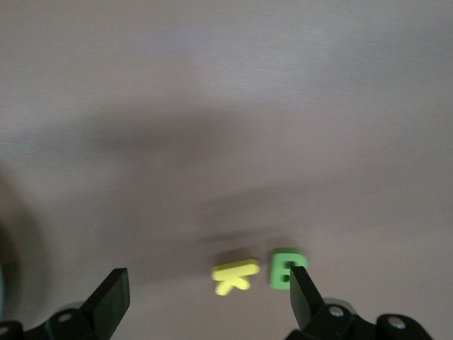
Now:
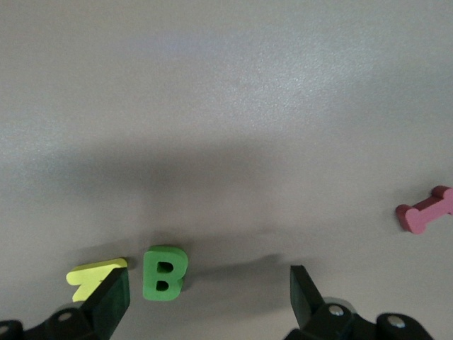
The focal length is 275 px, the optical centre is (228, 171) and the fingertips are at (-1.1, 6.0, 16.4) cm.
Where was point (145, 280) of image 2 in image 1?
[274, 274]
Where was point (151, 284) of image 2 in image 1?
[278, 277]
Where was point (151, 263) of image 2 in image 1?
[280, 262]
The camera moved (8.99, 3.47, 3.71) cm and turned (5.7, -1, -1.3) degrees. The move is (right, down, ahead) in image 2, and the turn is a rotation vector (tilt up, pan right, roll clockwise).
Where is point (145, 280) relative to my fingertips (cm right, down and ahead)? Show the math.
Match in image 1: (274, 274)
Lens distortion: small
With the camera's turn undone = (274, 274) rotated by (-5.7, 1, 1.3) degrees = (278, 308)
Shift in x = 278 − 145 = 133 px
Pixels from centre = 278 − 228 = 50 px
Depth = (focal length × move right − pixels from centre × move ahead) / shift = (275 × 8.99 − 50 × 3.71) / 133 = (2472.25 − 185.5) / 133 = 2286.75 / 133 = 17.2 cm
Right of the camera = (x − centre x) × depth / focal length = (145 − 228) × 17.2 / 275 = -5.2 cm
Down from the camera = (y − centre y) × depth / focal length = (280 − 171) × 17.2 / 275 = 6.8 cm
Offset = (right, down, depth) − fingertips = (-5.2, 6.8, 17.2) − (-1.1, 6.0, 16.4) = (-4.1, 0.8, 0.8) cm
Would closing now pinch that exact spot? maybe
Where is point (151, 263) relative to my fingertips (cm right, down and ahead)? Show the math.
Match in image 1: (280, 262)
Lens distortion: small
With the camera's turn undone = (280, 262) rotated by (-5.7, 1, 1.3) degrees = (285, 295)
Shift in x = 285 − 151 = 134 px
Pixels from centre = 285 − 228 = 57 px
Depth = (focal length × move right − pixels from centre × move ahead) / shift = (275 × 8.99 − 57 × 3.71) / 134 = (2472.25 − 211.47) / 134 = 2260.78 / 134 = 16.9 cm
Right of the camera = (x − centre x) × depth / focal length = (151 − 228) × 16.9 / 275 = -4.7 cm
Down from the camera = (y − centre y) × depth / focal length = (263 − 171) × 16.9 / 275 = 5.7 cm
Offset = (right, down, depth) − fingertips = (-4.7, 5.7, 16.9) − (-1.1, 6.0, 16.4) = (-3.6, -0.3, 0.5) cm
Would closing now pinch that exact spot? maybe
